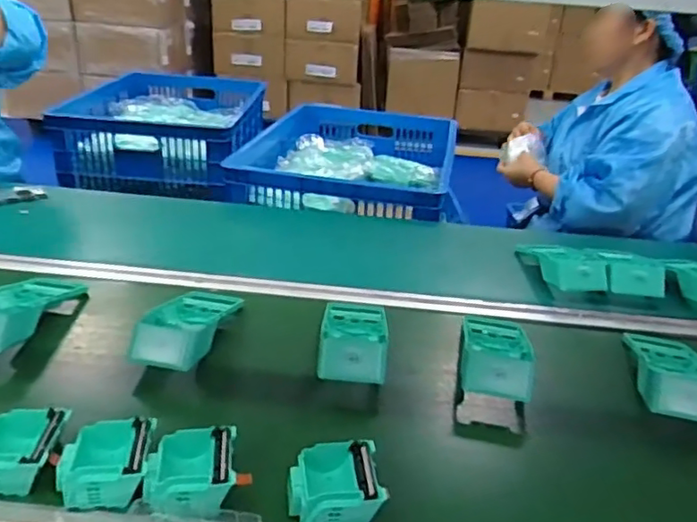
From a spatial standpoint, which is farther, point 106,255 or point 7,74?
point 106,255

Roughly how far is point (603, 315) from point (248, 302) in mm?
577

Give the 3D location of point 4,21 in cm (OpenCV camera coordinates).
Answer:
(-65.6, -45.6, 116.2)

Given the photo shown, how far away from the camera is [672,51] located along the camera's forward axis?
58.44 inches

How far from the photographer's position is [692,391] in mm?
733

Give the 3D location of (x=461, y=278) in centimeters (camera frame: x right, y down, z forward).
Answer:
(22.5, 3.5, 121.9)

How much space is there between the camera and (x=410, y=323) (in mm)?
1004

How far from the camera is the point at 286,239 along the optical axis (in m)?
1.506

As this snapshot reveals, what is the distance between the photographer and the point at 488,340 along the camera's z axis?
0.843m

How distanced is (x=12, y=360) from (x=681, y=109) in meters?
1.414

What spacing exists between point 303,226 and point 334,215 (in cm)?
9.5

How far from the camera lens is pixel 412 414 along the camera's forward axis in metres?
1.052

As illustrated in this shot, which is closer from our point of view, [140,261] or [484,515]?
[484,515]

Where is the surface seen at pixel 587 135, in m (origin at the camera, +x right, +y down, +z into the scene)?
(0.603, -0.318, 1.543)

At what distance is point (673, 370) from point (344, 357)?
439mm

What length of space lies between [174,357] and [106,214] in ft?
3.536

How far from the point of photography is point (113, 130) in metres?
1.709

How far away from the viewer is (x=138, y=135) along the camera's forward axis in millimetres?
1710

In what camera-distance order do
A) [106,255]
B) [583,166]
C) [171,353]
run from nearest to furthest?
[171,353] → [583,166] → [106,255]

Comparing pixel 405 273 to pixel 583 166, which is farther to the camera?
pixel 583 166

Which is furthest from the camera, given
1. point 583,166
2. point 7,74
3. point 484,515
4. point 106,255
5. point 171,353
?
point 106,255

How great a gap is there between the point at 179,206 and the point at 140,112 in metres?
0.670

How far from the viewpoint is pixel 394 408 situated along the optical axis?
1.076m
